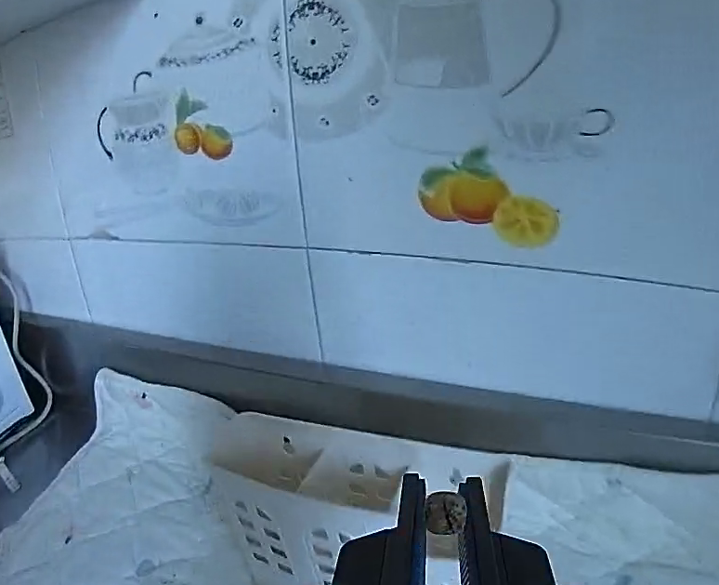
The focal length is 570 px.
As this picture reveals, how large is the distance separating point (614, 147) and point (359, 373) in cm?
28.2

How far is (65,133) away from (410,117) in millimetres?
388

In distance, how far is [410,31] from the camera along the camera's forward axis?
1.182ft

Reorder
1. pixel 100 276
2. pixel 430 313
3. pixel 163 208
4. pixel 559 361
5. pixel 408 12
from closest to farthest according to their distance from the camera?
pixel 408 12 → pixel 559 361 → pixel 430 313 → pixel 163 208 → pixel 100 276

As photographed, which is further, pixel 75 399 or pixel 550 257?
pixel 75 399

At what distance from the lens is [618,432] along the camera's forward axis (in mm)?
390

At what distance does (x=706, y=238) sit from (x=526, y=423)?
197 mm

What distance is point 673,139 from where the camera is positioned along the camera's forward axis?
0.31 meters

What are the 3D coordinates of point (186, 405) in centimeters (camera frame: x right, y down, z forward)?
(-18.1, 11.2, 56.5)

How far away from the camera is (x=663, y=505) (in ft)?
1.22

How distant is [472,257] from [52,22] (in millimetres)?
492

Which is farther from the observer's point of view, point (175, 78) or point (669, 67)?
point (175, 78)

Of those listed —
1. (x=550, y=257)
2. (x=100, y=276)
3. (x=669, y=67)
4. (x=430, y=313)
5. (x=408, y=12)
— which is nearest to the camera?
(x=669, y=67)

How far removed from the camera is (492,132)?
36.5 centimetres

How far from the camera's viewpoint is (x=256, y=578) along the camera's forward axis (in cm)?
40.5

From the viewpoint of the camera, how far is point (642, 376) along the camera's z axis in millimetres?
385

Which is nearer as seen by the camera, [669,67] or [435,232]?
[669,67]

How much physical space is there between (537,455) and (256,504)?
0.730ft

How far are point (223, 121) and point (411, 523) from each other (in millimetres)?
418

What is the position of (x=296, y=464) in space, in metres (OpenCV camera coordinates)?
(-0.046, 0.121, 0.394)

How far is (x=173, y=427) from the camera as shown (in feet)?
1.92

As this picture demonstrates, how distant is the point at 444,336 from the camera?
0.45 metres

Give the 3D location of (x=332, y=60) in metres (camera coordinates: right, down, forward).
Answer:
(-0.023, -0.168, 0.392)
